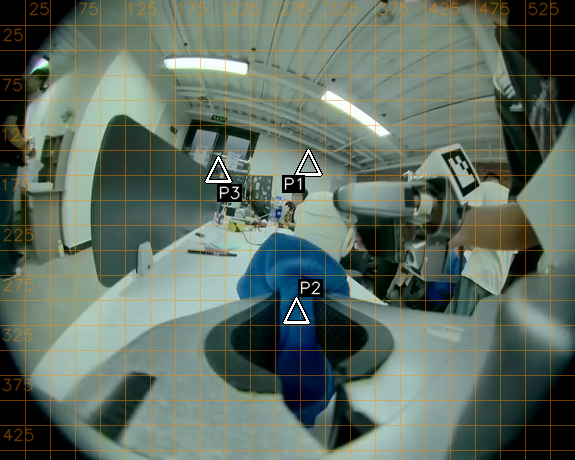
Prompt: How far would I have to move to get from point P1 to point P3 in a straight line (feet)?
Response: 7.9

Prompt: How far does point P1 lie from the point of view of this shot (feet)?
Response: 11.8

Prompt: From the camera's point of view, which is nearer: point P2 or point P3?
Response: point P2

